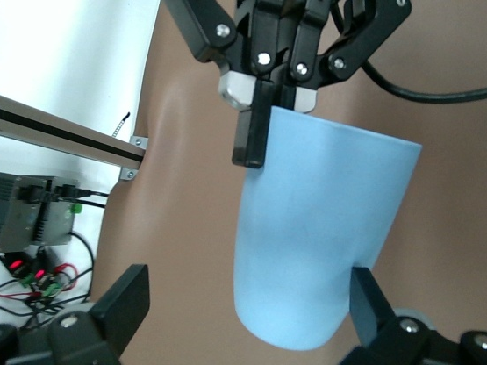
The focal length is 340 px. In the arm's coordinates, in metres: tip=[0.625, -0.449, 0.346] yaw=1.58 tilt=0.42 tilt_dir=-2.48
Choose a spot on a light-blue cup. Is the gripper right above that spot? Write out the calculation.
Light-blue cup: pixel (319, 206)
Going straight down, the gripper lands at: (249, 286)
Error right in the image ~ 0.038 m
Error up in the image ~ 0.035 m
Image right, in the arm's axes = (cos(yaw), sin(yaw)) = (cos(1.58), sin(1.58)) = (-0.009, 1.000)
Image up, in the arm's axes = (-sin(yaw), cos(yaw)) = (-1.000, -0.009)
Move = error right * image right + error up * image up = 0.038 * (-0.009, 1.000) + 0.035 * (-1.000, -0.009) = (-0.035, 0.038) m
Goal = tip + move = (0.625, -0.449) + (-0.035, 0.038) = (0.590, -0.411) m
Length of the move = sqrt((-0.035)**2 + 0.038**2) = 0.052 m
Lined up (within 0.02 m)? 0.052 >= 0.02, so no
